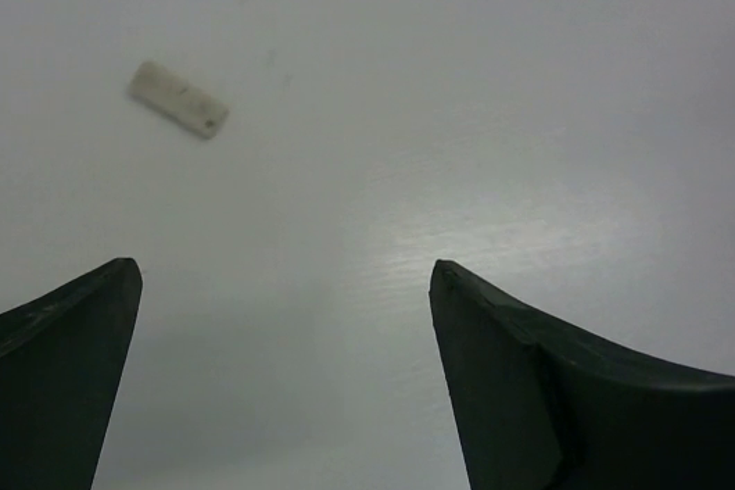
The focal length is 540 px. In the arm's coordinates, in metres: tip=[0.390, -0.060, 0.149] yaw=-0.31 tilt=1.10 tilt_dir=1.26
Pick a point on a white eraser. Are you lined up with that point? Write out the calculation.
White eraser: pixel (162, 90)
Spot straight below the gripper: (297, 297)
Gap right in the image: about -0.073 m
Gap up in the image: about 0.112 m
Image right, in the arm's axes = (cos(yaw), sin(yaw)) = (cos(-0.31), sin(-0.31)) = (0.952, -0.305)
Image up, in the arm's axes = (-sin(yaw), cos(yaw)) = (0.305, 0.952)
Move = gap right * image right + gap up * image up = -0.073 * (0.952, -0.305) + 0.112 * (0.305, 0.952) = (-0.035, 0.129) m
Goal = tip + move = (0.390, -0.060) + (-0.035, 0.129) = (0.355, 0.069) m
Distance to move = sqrt((-0.035)^2 + 0.129^2) = 0.134 m
Lined up (within 0.02 m)? 0.134 >= 0.02, so no
